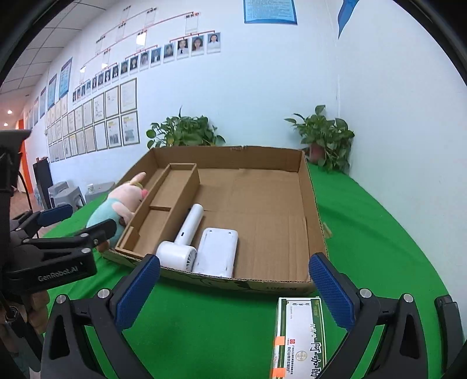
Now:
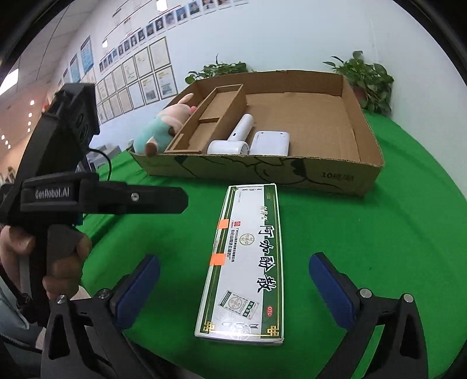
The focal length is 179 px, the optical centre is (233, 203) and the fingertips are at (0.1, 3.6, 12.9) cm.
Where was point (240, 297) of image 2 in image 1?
out of view
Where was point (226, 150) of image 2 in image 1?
[174, 257]
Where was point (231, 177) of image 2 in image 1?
[177, 278]
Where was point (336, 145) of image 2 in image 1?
[286, 242]
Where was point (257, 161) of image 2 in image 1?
[202, 277]
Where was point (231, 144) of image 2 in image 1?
[178, 249]
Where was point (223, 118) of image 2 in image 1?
[174, 208]
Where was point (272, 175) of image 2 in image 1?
[217, 285]
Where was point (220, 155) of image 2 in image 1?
[167, 268]
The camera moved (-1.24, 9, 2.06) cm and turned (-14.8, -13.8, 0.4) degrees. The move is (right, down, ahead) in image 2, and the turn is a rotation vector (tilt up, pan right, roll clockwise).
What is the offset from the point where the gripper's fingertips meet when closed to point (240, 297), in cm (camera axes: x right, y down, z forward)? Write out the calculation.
Same point in image 1: out of view, so can't triangulate
Depth ≈ 12.2 cm
Right of the camera ≈ 0.5 cm
Down from the camera ≈ 7.1 cm
From the fingertips = (right, down, depth) − fingertips = (0.5, 7.1, 12.2) − (0.1, 3.6, 12.9) = (0.4, 3.5, -0.7) cm
Between the fingers? no
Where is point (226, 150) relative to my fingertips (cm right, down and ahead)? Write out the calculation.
Same point in image 1: (174, 257)
Lens distortion: too large to triangulate
Depth ≈ 25.5 cm
Right of the camera ≈ -1.0 cm
Down from the camera ≈ -7.8 cm
From the fingertips = (right, down, depth) − fingertips = (-1.0, -7.8, 25.5) − (0.1, 3.6, 12.9) = (-1.1, -11.4, 12.6) cm
Between the fingers? no
